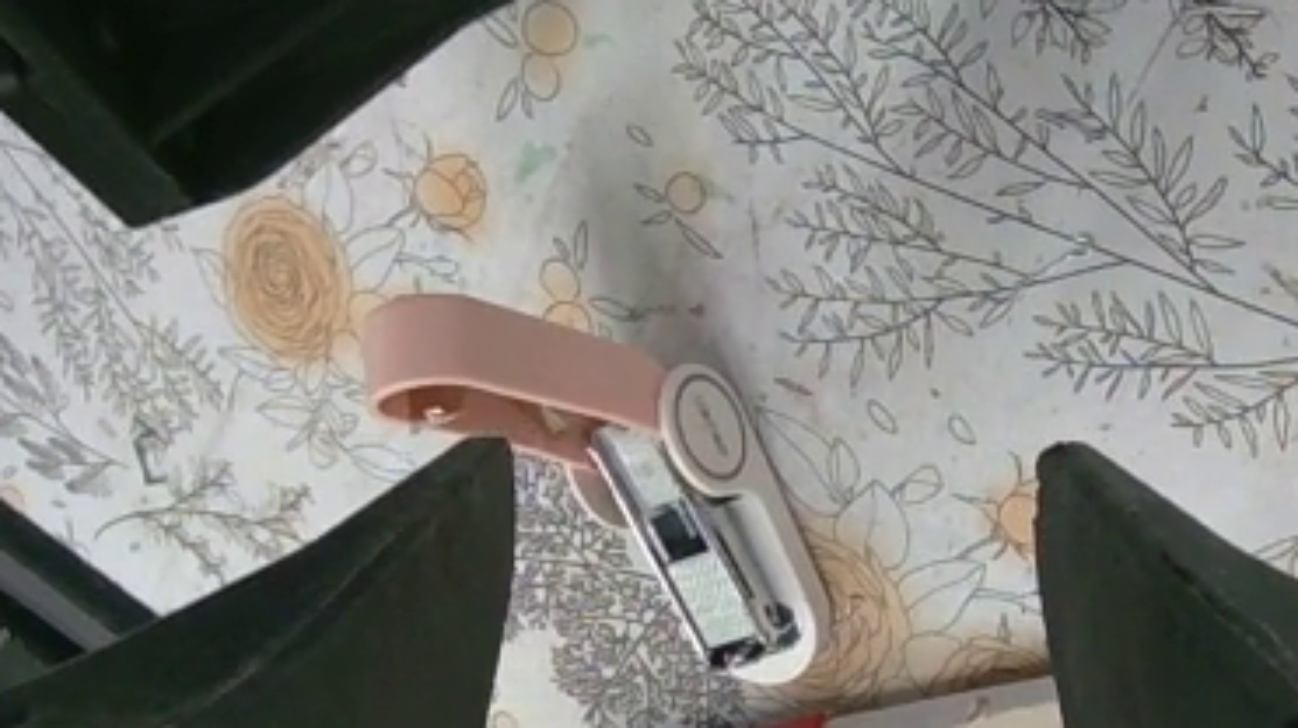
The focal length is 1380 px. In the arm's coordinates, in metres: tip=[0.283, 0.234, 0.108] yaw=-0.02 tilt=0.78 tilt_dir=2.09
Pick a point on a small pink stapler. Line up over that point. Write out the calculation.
Small pink stapler: at (662, 453)
Going straight down, the gripper lands at: (1045, 292)
Offset right in the image ≈ -0.065 m
Offset up in the image ≈ -0.032 m
Image right, in the arm's axes = (cos(yaw), sin(yaw)) = (cos(-0.02), sin(-0.02)) = (1.000, -0.020)
Image up, in the arm's axes = (-sin(yaw), cos(yaw)) = (0.020, 1.000)
Move = offset right · image right + offset up · image up = -0.065 · (1.000, -0.020) + (-0.032) · (0.020, 1.000) = (-0.066, -0.031) m
Goal = tip + move = (0.283, 0.234) + (-0.066, -0.031) = (0.217, 0.203) m
Distance to move = √((-0.066)² + (-0.031)²) = 0.073 m
Lined up before the move (within 0.02 m)? 0.073 ≥ 0.02, so no
